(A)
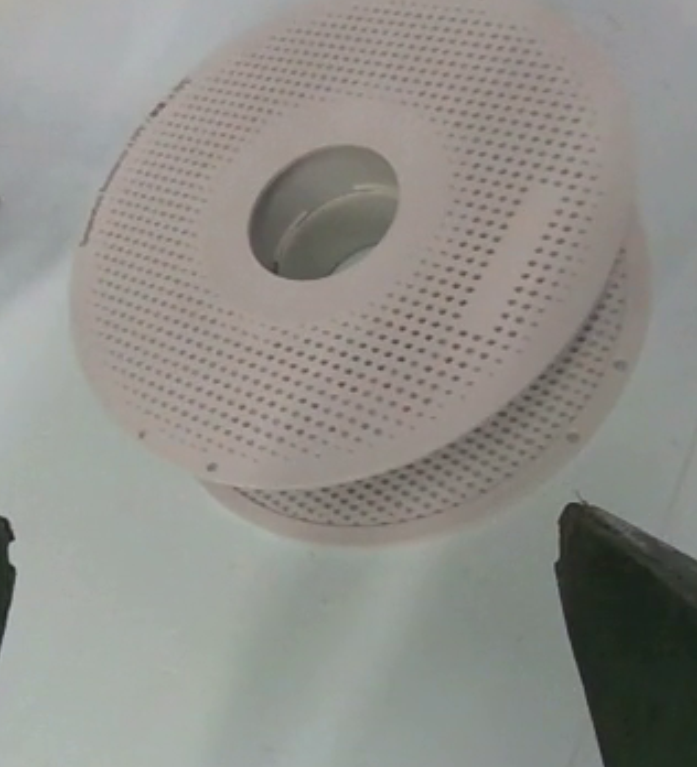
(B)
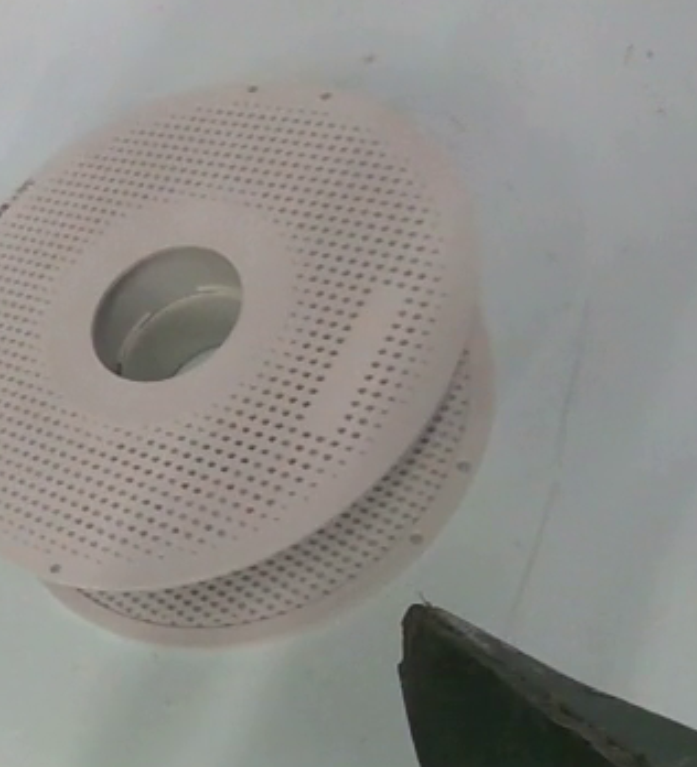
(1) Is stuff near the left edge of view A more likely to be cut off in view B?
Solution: Yes
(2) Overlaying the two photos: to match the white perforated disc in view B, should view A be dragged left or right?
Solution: Left
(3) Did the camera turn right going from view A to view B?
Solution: Yes
